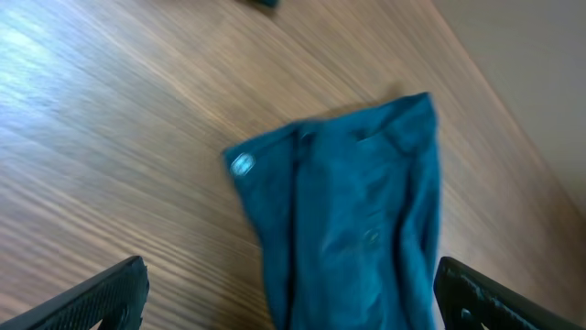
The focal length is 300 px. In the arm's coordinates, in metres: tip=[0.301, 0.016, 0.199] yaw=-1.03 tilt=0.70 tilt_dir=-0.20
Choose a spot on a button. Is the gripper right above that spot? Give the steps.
Button: at (243, 163)
Spot straight below the gripper: (181, 208)
Offset right in the picture ≈ 0.060 m
Offset up in the picture ≈ 0.044 m
Picture right, in the arm's axes = (cos(yaw), sin(yaw)) = (cos(-1.03), sin(-1.03)) = (0.515, -0.857)
Picture up, in the arm's axes = (-sin(yaw), cos(yaw)) = (0.857, 0.515)
Move = offset right × picture right + offset up × picture up = 0.060 × (0.515, -0.857) + 0.044 × (0.857, 0.515) = (0.069, -0.029) m
Goal = tip + move = (0.301, 0.016) + (0.069, -0.029) = (0.370, -0.013) m
Length of the move = √(0.069² + (-0.029)²) = 0.075 m
Lined up (within 0.02 m)? 0.075 ≥ 0.02, so no
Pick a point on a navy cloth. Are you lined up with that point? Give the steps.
Navy cloth: at (369, 232)
Spot straight below the gripper: (181, 208)
Offset right in the picture ≈ 0.221 m
Offset up in the picture ≈ -0.037 m
Picture right, in the arm's axes = (cos(yaw), sin(yaw)) = (cos(-1.03), sin(-1.03)) = (0.515, -0.857)
Picture up, in the arm's axes = (-sin(yaw), cos(yaw)) = (0.857, 0.515)
Move = offset right × picture right + offset up × picture up = 0.221 × (0.515, -0.857) + (-0.037) × (0.857, 0.515) = (0.082, -0.208) m
Goal = tip + move = (0.301, 0.016) + (0.082, -0.208) = (0.383, -0.192) m
Length of the move = √(0.082² + (-0.208)²) = 0.224 m
Lined up (within 0.02 m)? 0.224 ≥ 0.02, so no
